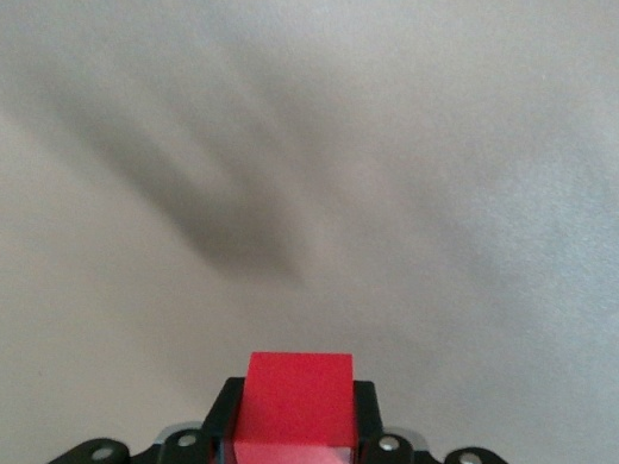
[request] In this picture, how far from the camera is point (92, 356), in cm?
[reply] Its depth is about 25.1 cm.
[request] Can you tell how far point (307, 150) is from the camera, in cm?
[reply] Roughly 18.8 cm from the viewpoint.
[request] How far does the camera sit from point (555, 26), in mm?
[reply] Maybe 158 mm.
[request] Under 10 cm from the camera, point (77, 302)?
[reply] no
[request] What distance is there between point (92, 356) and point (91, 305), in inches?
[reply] Somewhere around 1.3 in.
